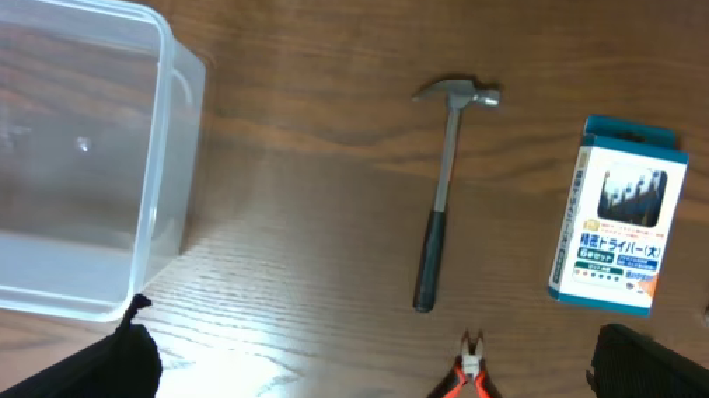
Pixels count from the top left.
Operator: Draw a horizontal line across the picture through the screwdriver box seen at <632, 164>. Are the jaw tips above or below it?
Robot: In the picture, the jaw tips are below the screwdriver box seen at <632, 164>.
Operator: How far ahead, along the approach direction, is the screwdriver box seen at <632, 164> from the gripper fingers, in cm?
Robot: About 25.3 centimeters along the axis.
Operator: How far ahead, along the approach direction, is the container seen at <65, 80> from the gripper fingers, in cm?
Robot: About 28.0 centimeters along the axis.
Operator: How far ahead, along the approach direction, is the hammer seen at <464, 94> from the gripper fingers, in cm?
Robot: About 27.4 centimeters along the axis.
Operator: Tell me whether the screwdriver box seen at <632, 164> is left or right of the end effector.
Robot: Right, that's it.
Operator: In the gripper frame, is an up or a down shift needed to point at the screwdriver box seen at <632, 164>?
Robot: Move the gripper down.
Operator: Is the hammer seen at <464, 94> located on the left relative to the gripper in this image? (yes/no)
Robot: no
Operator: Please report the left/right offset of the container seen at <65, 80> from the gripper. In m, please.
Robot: Roughly 0.238 meters to the left.
